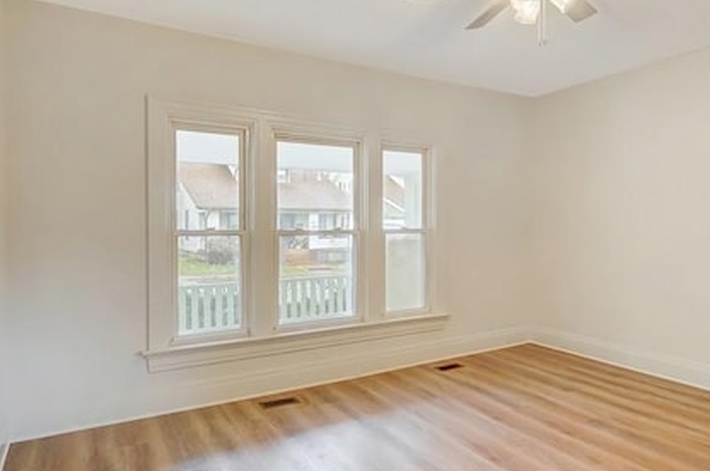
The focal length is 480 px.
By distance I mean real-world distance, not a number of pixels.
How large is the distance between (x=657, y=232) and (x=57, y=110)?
180 inches

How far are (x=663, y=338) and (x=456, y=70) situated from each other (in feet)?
9.53

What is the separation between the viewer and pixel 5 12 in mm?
2879

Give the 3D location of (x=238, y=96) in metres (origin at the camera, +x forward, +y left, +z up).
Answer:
(3.56, 0.85, 1.03)

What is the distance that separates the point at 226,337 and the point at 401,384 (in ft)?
4.70

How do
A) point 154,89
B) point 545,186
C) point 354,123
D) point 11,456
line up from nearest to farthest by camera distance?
1. point 11,456
2. point 154,89
3. point 354,123
4. point 545,186

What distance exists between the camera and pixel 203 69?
3.44 metres

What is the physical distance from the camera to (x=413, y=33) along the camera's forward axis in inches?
132

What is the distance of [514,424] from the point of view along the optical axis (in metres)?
3.07

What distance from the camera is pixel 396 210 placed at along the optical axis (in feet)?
14.5

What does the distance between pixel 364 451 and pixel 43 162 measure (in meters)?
2.58

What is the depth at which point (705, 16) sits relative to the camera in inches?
118

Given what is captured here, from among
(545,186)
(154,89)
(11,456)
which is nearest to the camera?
(11,456)

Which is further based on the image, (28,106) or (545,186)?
(545,186)

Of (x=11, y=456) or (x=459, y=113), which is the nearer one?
(x=11, y=456)

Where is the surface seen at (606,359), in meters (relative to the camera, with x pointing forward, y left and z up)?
(4.33, -2.35, -1.15)

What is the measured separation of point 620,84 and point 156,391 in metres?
4.57

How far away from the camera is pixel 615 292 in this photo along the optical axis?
4284mm

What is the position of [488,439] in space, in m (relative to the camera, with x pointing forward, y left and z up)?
(2.86, -0.82, -1.24)

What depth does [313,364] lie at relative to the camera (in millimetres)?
3890

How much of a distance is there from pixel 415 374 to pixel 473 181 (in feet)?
6.48

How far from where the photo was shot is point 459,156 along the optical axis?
464 centimetres

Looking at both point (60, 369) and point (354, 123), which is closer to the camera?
point (60, 369)
